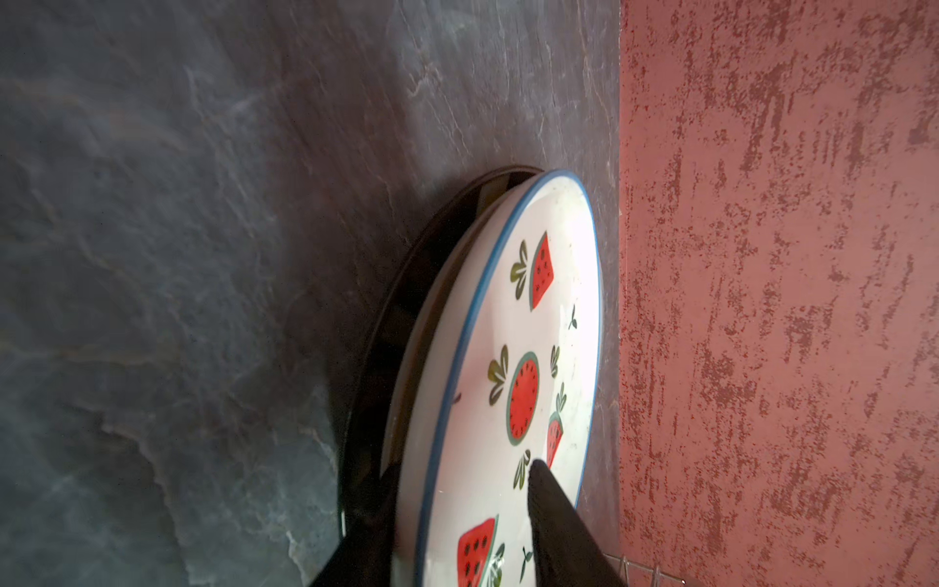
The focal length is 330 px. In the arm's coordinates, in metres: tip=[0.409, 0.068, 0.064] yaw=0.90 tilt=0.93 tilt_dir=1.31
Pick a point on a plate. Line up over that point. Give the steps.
Plate: pixel (503, 402)
Going straight down, the gripper lands at: (354, 420)
Offset right in the picture ~ 0.054 m
Offset up in the picture ~ -0.003 m
Picture right, in the arm's axes = (cos(yaw), sin(yaw)) = (cos(0.90), sin(0.90)) = (0.622, 0.783)
Picture up, in the arm's axes = (-sin(yaw), cos(yaw)) = (-0.783, 0.622)
Move = offset right * picture right + offset up * picture up = 0.054 * (0.622, 0.783) + (-0.003) * (-0.783, 0.622) = (0.036, 0.040) m
Goal = tip + move = (0.409, 0.068) + (0.036, 0.040) = (0.445, 0.108) m
Length of the move = sqrt(0.036**2 + 0.040**2) = 0.054 m
Already lined up (within 0.02 m)? 0.054 >= 0.02, so no
